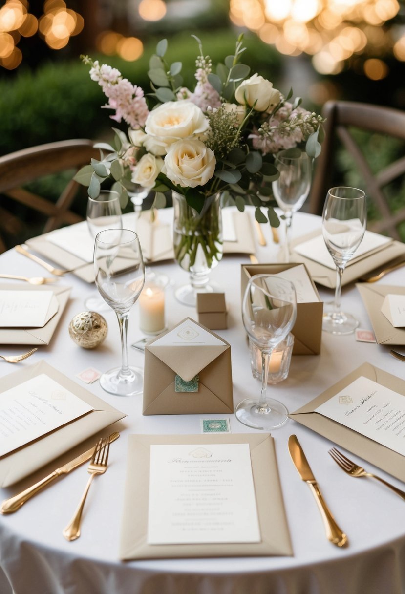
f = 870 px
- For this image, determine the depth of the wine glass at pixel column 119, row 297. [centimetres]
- about 109.1 centimetres
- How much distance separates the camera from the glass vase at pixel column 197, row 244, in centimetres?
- about 129.9 centimetres
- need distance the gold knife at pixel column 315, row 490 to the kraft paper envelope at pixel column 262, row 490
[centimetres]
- about 6.1 centimetres
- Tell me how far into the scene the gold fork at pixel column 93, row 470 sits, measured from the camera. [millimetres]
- about 989 millimetres
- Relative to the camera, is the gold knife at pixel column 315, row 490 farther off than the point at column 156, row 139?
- no
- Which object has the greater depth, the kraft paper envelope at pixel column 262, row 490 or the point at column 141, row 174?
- the point at column 141, row 174
